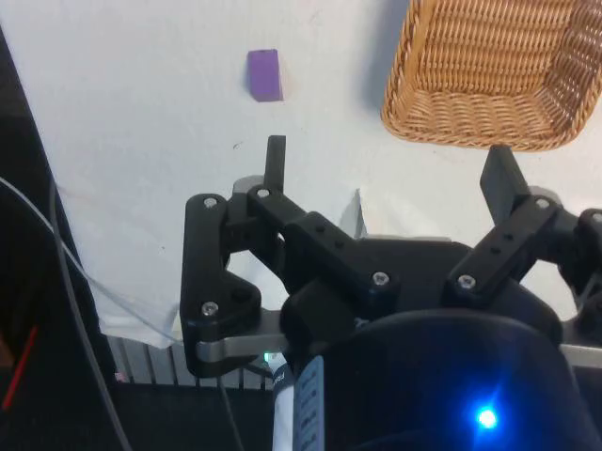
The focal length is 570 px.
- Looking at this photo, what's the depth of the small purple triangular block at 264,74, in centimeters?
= 56.7
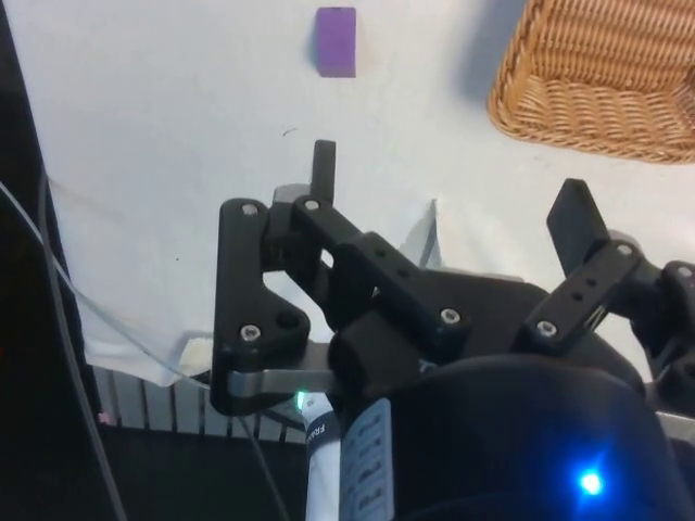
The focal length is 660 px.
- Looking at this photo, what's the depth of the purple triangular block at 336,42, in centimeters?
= 50.5
